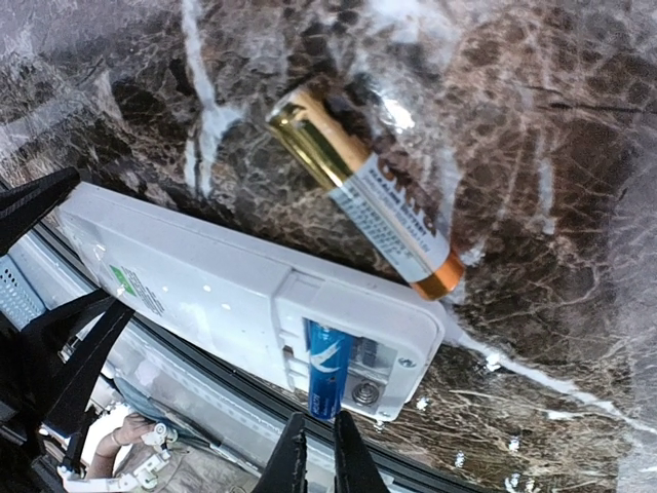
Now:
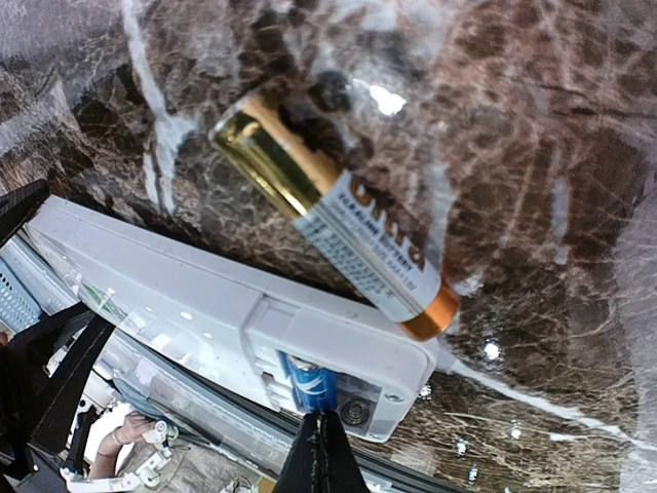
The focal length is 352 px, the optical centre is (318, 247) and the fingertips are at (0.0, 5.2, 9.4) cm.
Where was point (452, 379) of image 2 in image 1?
[457, 352]
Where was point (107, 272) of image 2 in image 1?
[141, 250]
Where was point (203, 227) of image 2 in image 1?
[237, 208]
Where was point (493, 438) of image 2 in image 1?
[494, 417]
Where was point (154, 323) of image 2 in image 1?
[184, 299]
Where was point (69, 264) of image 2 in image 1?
[94, 248]
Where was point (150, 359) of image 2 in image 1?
[160, 351]
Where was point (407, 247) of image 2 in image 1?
[422, 216]
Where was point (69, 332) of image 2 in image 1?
[86, 318]
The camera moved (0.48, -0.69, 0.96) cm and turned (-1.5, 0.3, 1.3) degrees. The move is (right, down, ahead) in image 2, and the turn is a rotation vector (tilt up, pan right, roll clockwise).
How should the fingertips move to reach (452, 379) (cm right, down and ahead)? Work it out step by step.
Match in image 1: (457, 352)
Lens distortion: too large to triangulate
Depth by eye ≈ 7.5 cm
Right of the camera ≈ 3.1 cm
Down from the camera ≈ 3.1 cm
Offset = (right, down, depth) - fingertips = (3.1, 3.1, 7.5) - (0.0, 5.2, 9.4) = (3.1, -2.1, -1.9) cm
Between the fingers? no
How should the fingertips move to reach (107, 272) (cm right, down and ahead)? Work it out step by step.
Match in image 1: (141, 250)
Lens distortion: too large to triangulate
Depth by eye ≈ 7.8 cm
Right of the camera ≈ -5.3 cm
Down from the camera ≈ 0.6 cm
Offset = (right, down, depth) - fingertips = (-5.3, 0.6, 7.8) - (0.0, 5.2, 9.4) = (-5.3, -4.6, -1.6) cm
Between the fingers? no
